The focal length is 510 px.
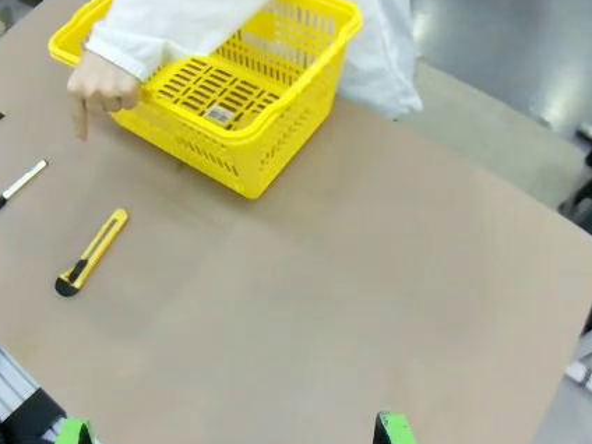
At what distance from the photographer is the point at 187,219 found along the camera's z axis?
697 millimetres

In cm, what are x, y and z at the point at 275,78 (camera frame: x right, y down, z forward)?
(-2.7, -21.9, 75.8)

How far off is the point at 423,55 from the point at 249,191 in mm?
1627

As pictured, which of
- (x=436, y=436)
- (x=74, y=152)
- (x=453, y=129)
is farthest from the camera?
(x=453, y=129)

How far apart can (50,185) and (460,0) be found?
6.723 ft

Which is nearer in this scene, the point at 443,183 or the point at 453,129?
the point at 443,183

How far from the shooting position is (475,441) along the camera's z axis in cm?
50.4

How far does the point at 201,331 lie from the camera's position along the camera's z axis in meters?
0.625

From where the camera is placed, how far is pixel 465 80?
190.7 centimetres

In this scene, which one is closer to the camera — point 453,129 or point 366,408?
point 366,408

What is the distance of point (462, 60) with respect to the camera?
77.04 inches

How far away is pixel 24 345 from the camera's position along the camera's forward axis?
2.037 ft

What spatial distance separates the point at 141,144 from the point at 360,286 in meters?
0.395

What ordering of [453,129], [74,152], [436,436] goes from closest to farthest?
[436,436] → [74,152] → [453,129]

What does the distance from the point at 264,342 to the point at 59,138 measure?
475mm

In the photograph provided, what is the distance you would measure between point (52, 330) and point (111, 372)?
0.106m

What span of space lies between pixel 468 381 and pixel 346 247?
0.223 m

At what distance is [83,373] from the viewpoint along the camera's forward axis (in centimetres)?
60.9

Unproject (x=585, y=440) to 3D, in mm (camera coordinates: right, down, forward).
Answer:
(928, 645, 1312)

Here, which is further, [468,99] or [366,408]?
[468,99]

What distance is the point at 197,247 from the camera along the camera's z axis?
0.684 m

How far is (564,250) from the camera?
0.583m

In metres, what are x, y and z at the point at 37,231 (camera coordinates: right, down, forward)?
(-0.383, 0.008, 0.690)
